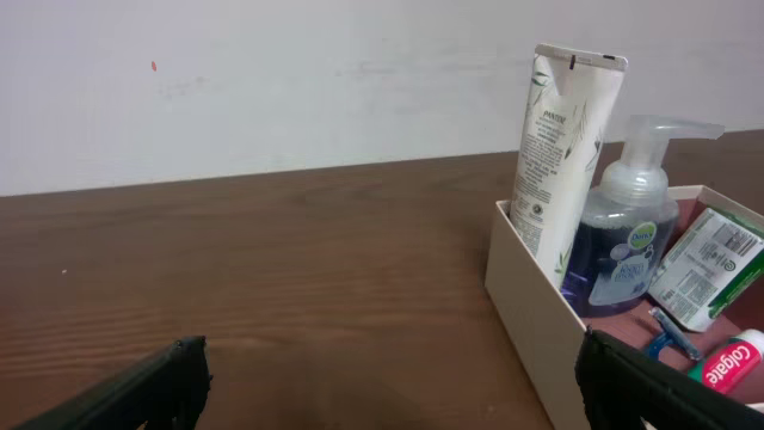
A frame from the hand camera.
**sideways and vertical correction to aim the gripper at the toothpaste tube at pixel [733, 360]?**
right by 24.0 cm / down by 13.3 cm

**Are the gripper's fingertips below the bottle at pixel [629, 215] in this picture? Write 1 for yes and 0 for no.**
1

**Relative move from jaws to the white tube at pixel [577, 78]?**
right by 11.7 cm / up by 4.4 cm / forward by 17.6 cm

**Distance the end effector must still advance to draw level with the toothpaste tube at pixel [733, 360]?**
12.3 cm

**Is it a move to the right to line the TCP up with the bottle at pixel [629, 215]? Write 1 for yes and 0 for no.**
1

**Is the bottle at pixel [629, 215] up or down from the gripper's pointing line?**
down

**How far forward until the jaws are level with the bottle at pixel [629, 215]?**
17.8 cm

